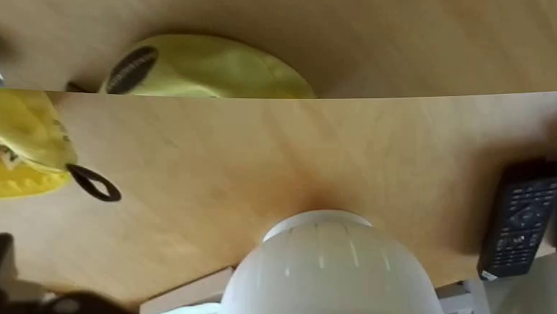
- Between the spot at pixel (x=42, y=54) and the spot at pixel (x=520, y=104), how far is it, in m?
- approximately 0.367 m
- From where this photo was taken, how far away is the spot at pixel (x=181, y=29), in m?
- approximately 0.382 m
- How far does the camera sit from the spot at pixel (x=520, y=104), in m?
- approximately 0.394 m
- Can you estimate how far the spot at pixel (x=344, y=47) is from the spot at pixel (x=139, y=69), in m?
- approximately 0.142 m
